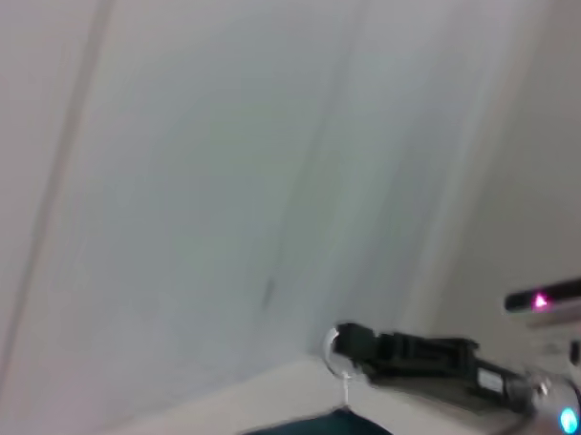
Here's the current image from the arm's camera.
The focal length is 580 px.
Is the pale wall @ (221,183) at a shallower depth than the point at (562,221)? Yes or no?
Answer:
yes
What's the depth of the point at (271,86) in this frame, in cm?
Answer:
I'd estimate 58.5 cm.
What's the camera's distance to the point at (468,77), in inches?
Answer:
Close to 43.5 in.
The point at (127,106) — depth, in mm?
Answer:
Estimated at 435 mm.
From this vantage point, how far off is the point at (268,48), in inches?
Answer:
It's 21.9 in away.
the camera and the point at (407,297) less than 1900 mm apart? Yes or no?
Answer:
yes
